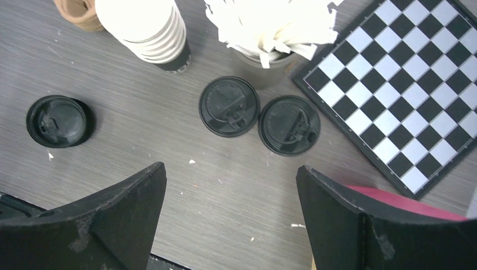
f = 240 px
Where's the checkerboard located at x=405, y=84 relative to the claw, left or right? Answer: That's right.
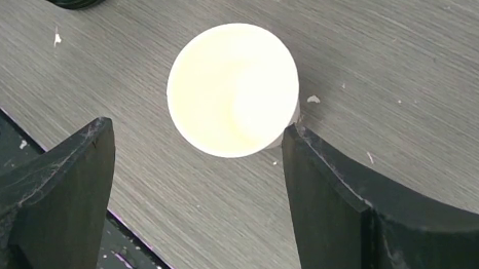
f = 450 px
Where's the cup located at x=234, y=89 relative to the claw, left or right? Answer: That's right.
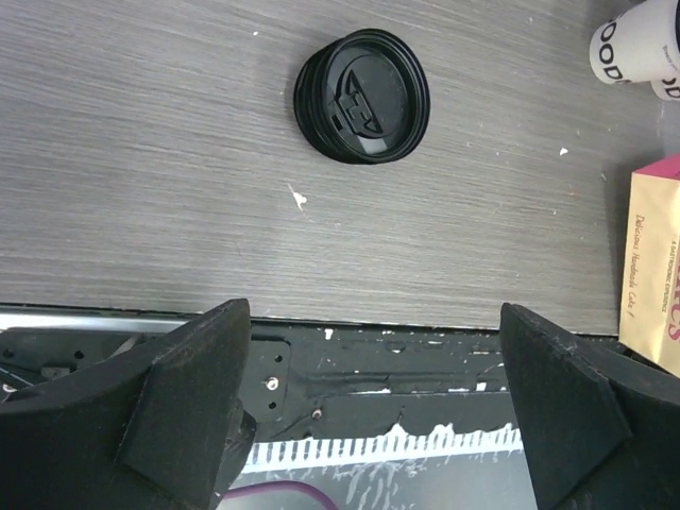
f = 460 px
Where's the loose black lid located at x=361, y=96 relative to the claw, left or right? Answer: That's left.
